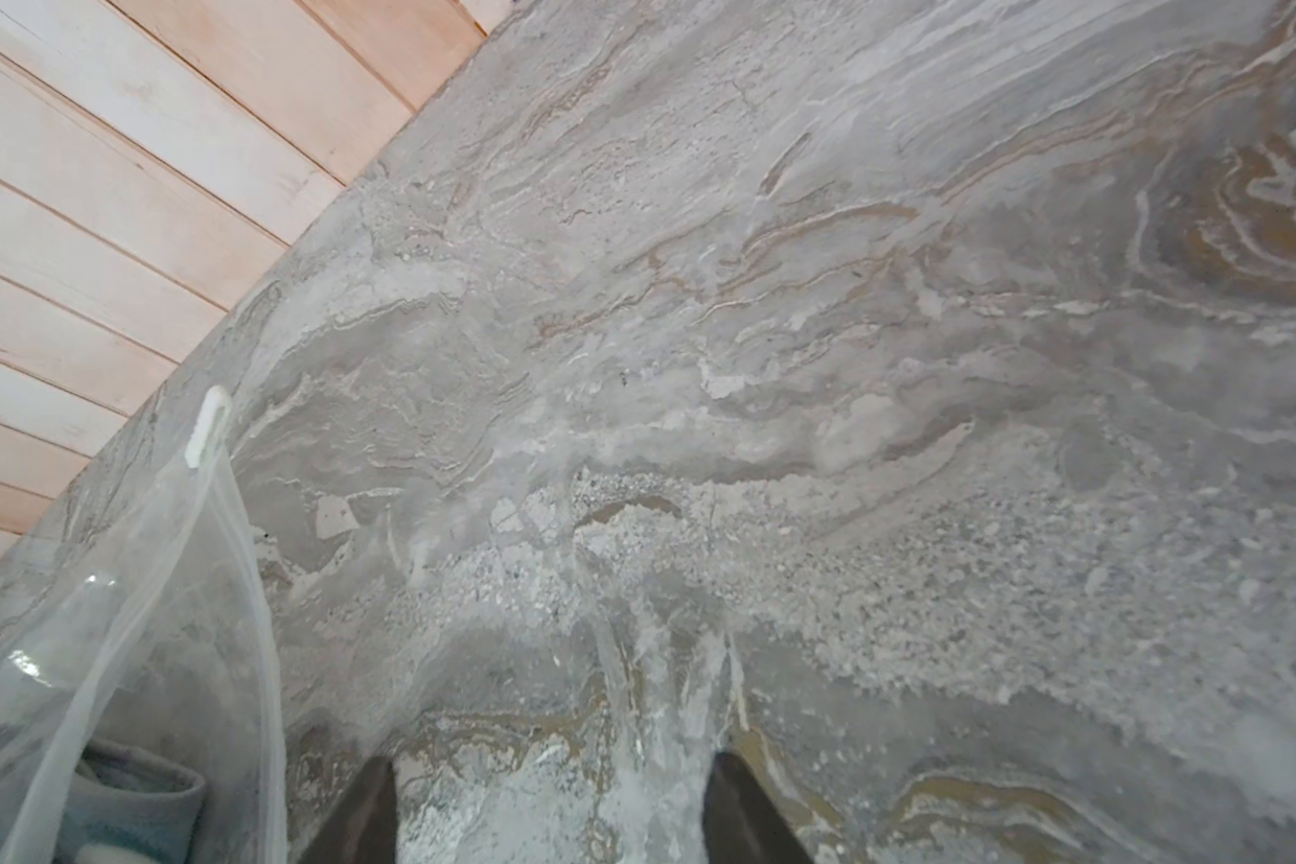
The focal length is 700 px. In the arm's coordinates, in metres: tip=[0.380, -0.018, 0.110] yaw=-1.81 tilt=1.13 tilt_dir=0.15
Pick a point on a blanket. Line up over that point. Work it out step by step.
Blanket: pixel (125, 863)
Going straight down, the gripper lands at: (829, 814)
Error right in the picture ≈ -0.261 m
Error up in the picture ≈ -0.014 m
Picture right, in the arm's axes = (cos(yaw), sin(yaw)) = (cos(-1.81), sin(-1.81)) = (-0.237, -0.972)
Picture up, in the arm's axes = (-sin(yaw), cos(yaw)) = (0.972, -0.237)
Move = error right * picture right + error up * picture up = -0.261 * (-0.237, -0.972) + (-0.014) * (0.972, -0.237) = (0.048, 0.257) m
New position = tip + move = (0.380, -0.018) + (0.048, 0.257) = (0.428, 0.239) m
Length of the move = sqrt(0.048^2 + 0.257^2) = 0.261 m
Lined up to begin with (within 0.02 m)? 0.261 >= 0.02, so no
